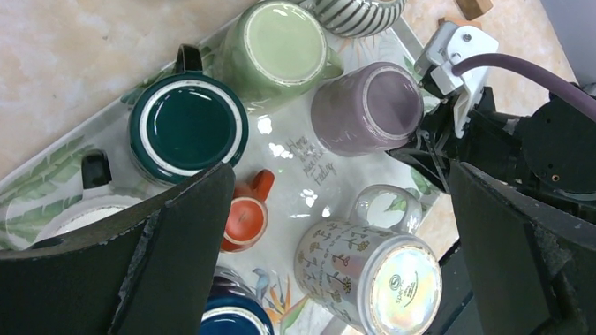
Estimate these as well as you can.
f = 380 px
Picture a shutter sliding down over the image from the top. Which gets covered first: the purple mug located at (365, 110) or the blue mug located at (233, 316)?
[a] the purple mug [b] the blue mug
a
If you scatter-plot the objects' pixel coordinates on matplotlib's default y-up axes without inverting them, which of the blue mug located at (233, 316) or the purple mug located at (365, 110) is plotted lower?
[a] the purple mug [b] the blue mug
a
Hauling the dark green mug located at (186, 118) over to the purple mug located at (365, 110), which side of the dark green mug located at (186, 118) is the leading side, left or right?
[a] left [b] right
b
If I tell someone standing where the camera is to look left of the dark green mug located at (186, 118) to find the purple mug located at (365, 110), is that correct advice?
[a] yes [b] no
b
